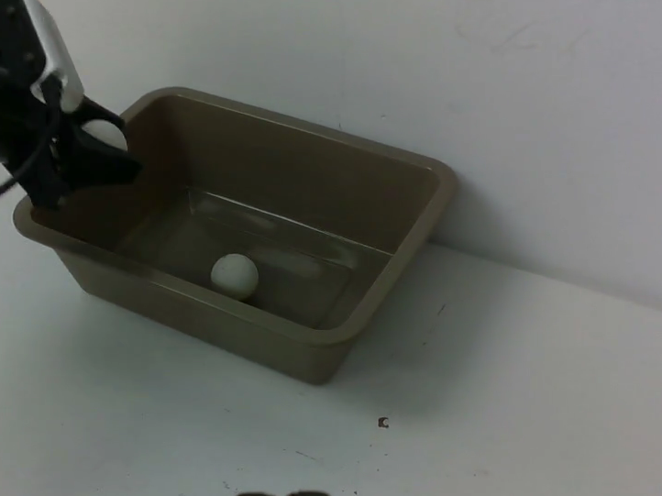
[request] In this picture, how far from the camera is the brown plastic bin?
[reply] 76.6 cm
